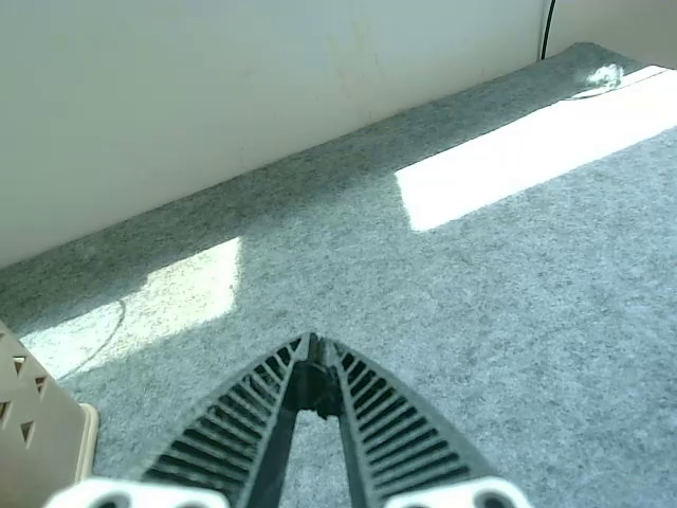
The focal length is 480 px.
How long would a straight line from pixel [602, 377] to pixel [67, 204] be? (in centimetres)
43
How long would a straight line from pixel [343, 261] to pixel [407, 427] be? (in centimetres)
24
How long would a straight line from pixel [94, 253] to pixel [583, 167] be? (in centimetres)
40
